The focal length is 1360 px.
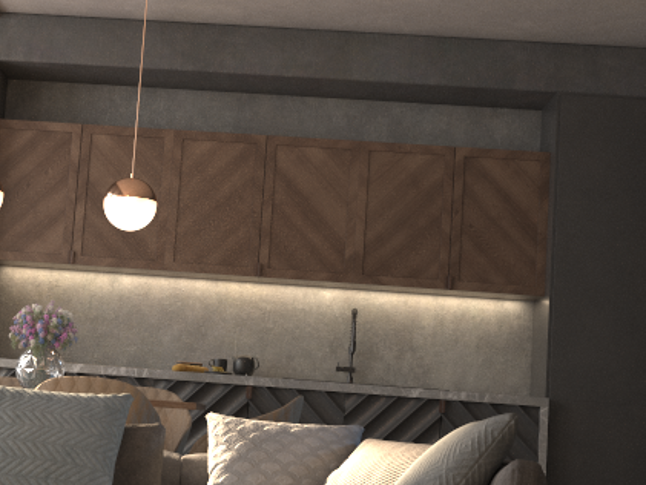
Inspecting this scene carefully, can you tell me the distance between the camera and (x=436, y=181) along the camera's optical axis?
821 cm

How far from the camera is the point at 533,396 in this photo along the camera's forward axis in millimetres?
8300

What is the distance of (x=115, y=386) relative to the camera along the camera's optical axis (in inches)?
201

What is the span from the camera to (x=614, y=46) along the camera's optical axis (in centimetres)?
821

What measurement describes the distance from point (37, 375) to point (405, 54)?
337 centimetres

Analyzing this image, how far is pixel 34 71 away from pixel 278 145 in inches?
63.1

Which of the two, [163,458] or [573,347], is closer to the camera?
[163,458]

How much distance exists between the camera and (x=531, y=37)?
8.13m

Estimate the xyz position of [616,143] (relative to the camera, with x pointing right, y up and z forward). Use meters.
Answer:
(1.70, 0.58, 8.11)

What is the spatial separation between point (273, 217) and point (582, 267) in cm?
182

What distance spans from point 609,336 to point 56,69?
367cm

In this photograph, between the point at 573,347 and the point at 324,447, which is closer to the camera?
the point at 324,447

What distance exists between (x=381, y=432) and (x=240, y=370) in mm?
938

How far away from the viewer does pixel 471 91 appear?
8.25m

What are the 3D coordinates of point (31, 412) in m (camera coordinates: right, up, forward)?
(-0.91, -0.53, 4.18)

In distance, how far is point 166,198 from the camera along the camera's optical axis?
8144 mm

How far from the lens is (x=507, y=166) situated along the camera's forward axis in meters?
8.24

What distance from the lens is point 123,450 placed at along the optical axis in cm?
427

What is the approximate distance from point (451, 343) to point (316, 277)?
0.98 metres

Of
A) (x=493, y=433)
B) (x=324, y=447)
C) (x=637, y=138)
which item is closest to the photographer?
(x=493, y=433)

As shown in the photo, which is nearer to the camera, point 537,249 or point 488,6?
point 488,6

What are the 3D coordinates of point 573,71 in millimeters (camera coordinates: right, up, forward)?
(1471, 1014, 8182)

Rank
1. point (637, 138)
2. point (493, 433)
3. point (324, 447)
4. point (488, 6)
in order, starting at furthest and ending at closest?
point (637, 138)
point (488, 6)
point (324, 447)
point (493, 433)
